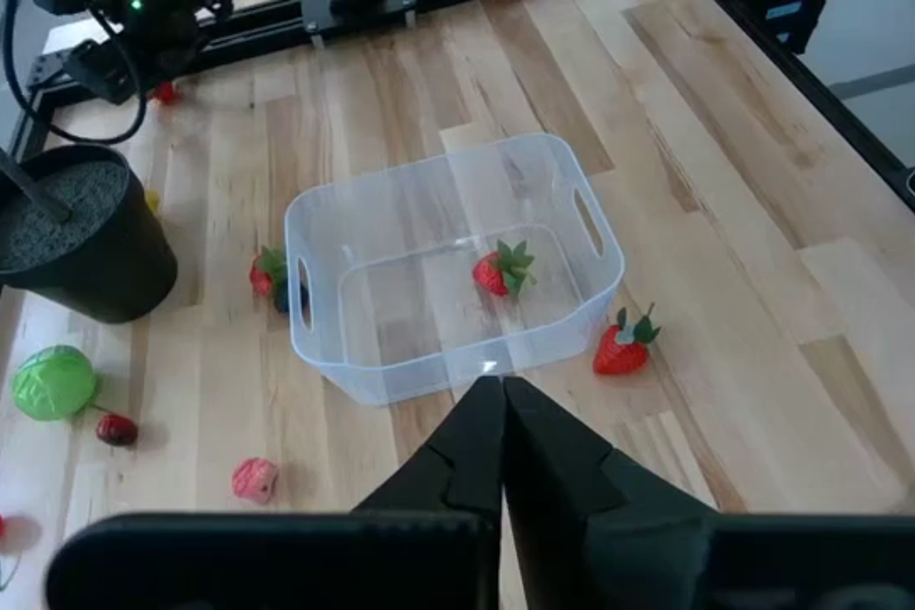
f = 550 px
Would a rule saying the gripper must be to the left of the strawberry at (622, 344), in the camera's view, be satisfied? yes
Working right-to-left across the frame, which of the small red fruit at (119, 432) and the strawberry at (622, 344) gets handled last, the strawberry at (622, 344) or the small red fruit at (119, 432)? the small red fruit
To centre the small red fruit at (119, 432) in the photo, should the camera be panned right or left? left
